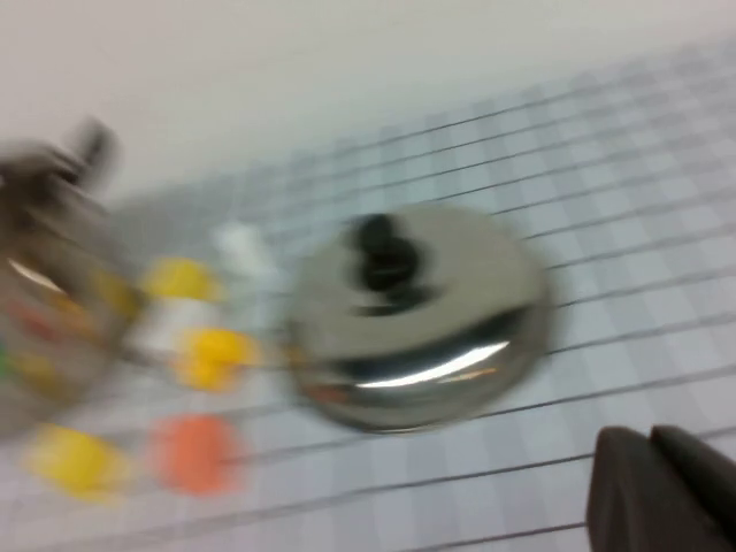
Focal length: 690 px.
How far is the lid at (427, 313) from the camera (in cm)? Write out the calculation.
Physical size ≈ 18.1 cm
Opposite edges: (291, 347), (546, 285)
Size in pixels = sqrt((546 - 291)^2 + (347 - 285)^2) = 262 px
Distance = focal length * physical size / size in pixels = 690 * 18.1 / 262 = 47.7 cm
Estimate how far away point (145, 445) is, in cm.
48.1
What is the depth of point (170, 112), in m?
0.73
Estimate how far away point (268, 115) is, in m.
0.73
